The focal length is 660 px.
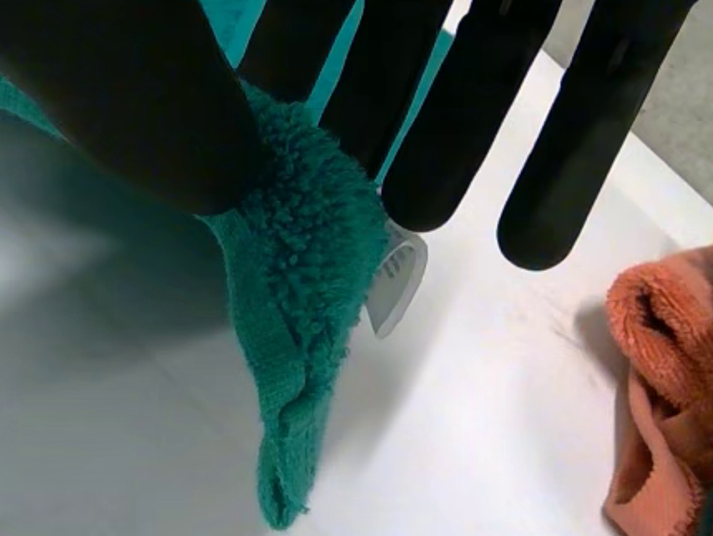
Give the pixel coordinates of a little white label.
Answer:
(393, 286)

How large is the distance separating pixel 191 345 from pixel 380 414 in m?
0.060

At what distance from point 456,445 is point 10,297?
0.437 ft

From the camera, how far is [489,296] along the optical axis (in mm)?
270

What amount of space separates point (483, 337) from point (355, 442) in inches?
3.33

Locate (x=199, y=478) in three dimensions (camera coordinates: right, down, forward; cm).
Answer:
(-3.6, 4.8, 15.0)

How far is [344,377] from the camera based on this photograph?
195mm

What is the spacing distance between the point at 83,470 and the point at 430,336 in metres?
0.127

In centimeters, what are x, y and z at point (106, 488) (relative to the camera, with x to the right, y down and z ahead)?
(-5.2, 4.6, 13.6)

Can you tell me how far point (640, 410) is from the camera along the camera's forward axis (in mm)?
250

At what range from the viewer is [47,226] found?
167 mm

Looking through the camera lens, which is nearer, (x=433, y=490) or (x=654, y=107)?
(x=433, y=490)

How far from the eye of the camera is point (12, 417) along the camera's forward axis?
5.27 inches

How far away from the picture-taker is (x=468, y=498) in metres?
0.193

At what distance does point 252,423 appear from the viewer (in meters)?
0.167

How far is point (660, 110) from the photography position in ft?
1.916

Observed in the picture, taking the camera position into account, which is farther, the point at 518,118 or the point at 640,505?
the point at 518,118

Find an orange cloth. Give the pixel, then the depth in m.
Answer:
(655, 405), 0.258 m

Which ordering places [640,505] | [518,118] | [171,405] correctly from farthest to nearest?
[518,118]
[640,505]
[171,405]
